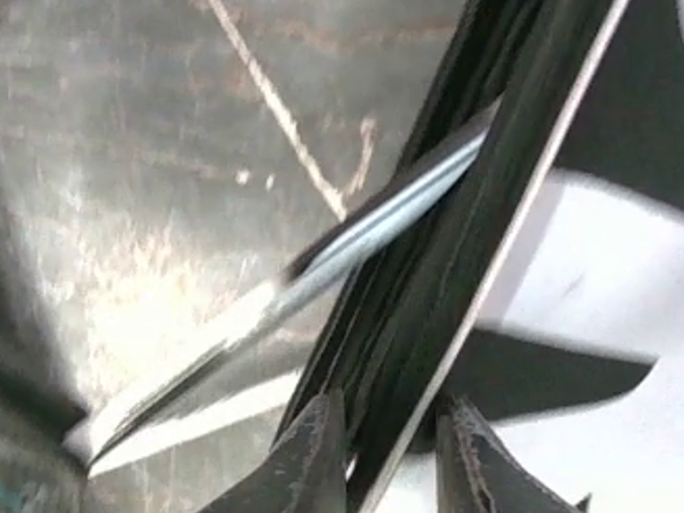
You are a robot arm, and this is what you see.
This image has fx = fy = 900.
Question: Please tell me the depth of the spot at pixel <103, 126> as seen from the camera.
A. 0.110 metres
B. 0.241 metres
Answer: B

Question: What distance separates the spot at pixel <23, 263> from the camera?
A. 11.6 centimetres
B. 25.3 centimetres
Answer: B

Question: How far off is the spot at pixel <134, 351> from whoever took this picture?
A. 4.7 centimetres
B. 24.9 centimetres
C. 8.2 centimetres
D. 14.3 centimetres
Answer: B

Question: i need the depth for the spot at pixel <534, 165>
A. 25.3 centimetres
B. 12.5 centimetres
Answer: B

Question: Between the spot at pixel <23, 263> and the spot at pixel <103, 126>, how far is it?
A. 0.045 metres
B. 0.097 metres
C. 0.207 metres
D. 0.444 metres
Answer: A

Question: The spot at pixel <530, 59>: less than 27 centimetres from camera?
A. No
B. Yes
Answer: B

